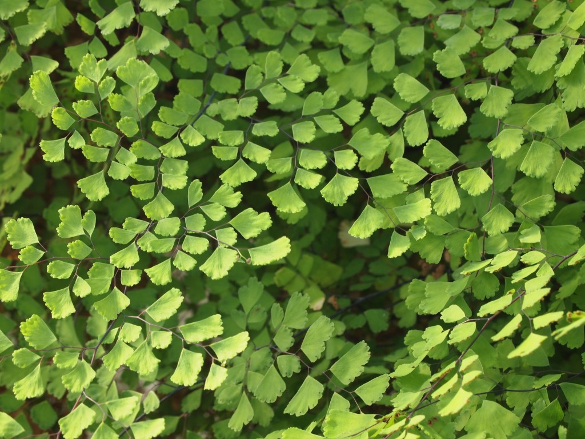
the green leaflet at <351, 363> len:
0.015 m
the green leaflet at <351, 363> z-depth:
0.264 m
